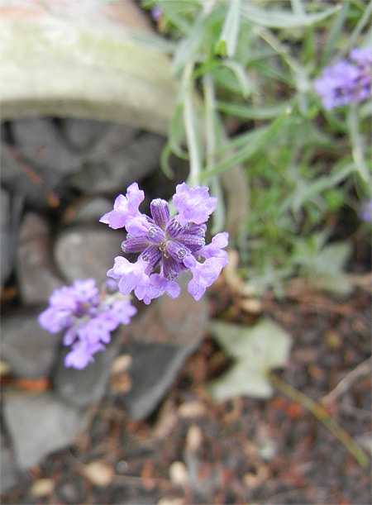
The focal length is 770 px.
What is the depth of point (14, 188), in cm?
31.5
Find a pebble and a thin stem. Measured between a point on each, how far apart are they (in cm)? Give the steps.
Pebble: at (162, 348), depth: about 35.2 cm
Thin stem: at (190, 125), depth: about 26.7 cm
Difference in the image plane: about 8.9 cm
Depth difference = 35.2 - 26.7 = 8.5 cm
Distance = sqrt(difference in the image plane^2 + depth difference^2) = sqrt(8.9^2 + 8.5^2) = 12.3 cm
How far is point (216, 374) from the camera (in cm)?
37.6
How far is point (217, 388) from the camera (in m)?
0.365
